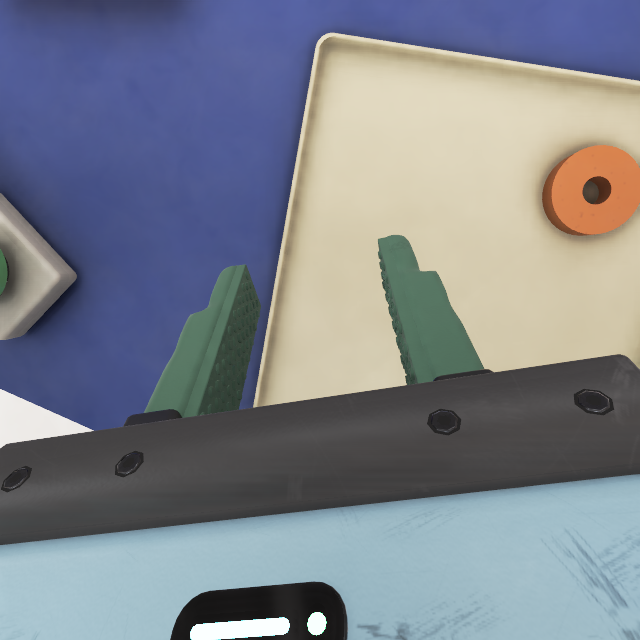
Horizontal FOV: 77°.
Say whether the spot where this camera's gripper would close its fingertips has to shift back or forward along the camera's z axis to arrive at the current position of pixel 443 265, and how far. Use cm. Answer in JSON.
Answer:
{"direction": "forward", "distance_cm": 11.6}

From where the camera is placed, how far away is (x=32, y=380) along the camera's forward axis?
12.31 inches

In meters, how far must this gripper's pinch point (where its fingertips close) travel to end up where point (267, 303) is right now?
0.14

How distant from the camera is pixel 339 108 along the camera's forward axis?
26.0 cm

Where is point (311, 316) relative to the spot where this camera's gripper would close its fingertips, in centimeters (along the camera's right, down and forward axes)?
(-0.5, 1.5, 12.9)

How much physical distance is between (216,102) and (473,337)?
0.24m

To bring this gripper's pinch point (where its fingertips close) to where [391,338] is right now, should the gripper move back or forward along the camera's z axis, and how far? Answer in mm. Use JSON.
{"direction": "forward", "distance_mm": 126}

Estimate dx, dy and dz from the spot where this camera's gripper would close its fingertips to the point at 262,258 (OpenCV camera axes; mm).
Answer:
(-39, -26, 130)

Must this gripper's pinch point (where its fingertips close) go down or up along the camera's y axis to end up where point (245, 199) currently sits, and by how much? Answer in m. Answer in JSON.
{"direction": "up", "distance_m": 0.066}

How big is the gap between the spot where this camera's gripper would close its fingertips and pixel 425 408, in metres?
0.10

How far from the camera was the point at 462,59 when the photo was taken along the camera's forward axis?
0.24 meters

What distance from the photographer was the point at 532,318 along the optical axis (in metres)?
0.27

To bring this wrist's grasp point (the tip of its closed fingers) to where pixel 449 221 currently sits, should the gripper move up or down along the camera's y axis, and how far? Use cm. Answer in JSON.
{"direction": "up", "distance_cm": 4.8}

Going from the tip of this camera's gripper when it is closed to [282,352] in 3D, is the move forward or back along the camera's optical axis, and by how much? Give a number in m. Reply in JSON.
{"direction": "forward", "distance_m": 0.135}

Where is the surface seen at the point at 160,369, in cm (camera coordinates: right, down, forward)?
(-12.1, 3.7, 30.1)

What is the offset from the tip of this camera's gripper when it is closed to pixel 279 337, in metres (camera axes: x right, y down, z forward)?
(-0.028, 0.030, 0.133)

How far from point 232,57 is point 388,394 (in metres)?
0.28

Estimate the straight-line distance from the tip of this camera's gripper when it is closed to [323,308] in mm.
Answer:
128

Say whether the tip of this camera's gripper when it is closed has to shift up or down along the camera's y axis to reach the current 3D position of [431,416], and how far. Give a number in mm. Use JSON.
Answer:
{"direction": "down", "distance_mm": 32}

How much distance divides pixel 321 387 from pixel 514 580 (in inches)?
9.77
